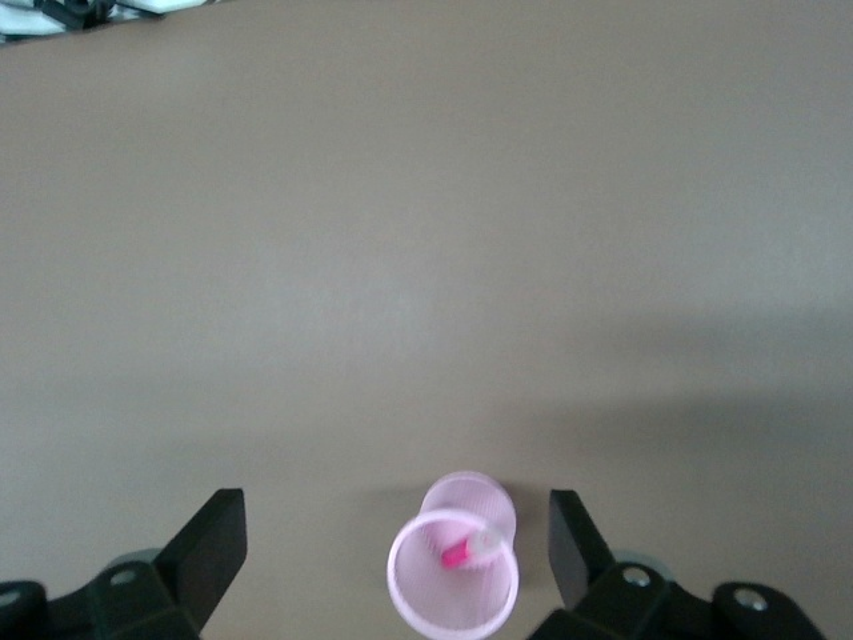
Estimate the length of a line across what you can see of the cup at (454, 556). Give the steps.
Physical size ≈ 8.8 cm
Edges: (389, 556), (515, 556)
Apparent size = 515 - 389 = 126 px
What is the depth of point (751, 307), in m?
0.40
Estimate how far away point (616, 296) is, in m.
0.42
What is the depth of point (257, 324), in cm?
47.6
